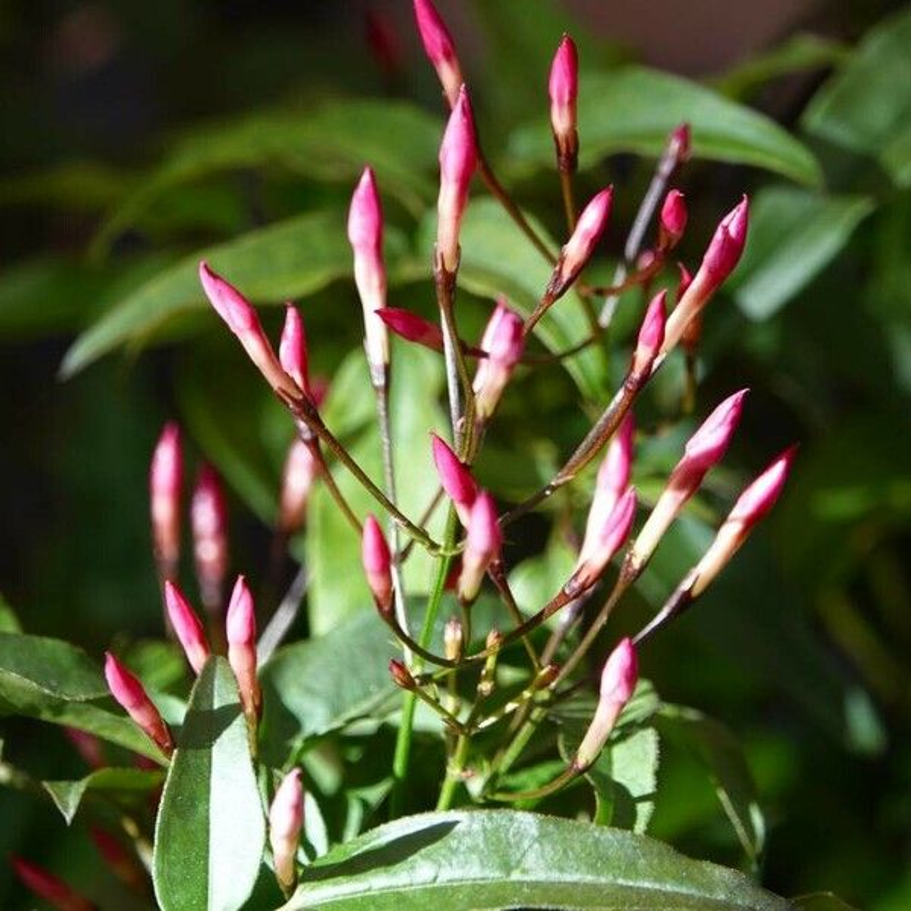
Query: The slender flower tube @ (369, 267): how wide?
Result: 0.3 cm
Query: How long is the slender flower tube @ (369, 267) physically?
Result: 2.0 cm
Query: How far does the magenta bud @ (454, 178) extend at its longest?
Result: 1.7 cm
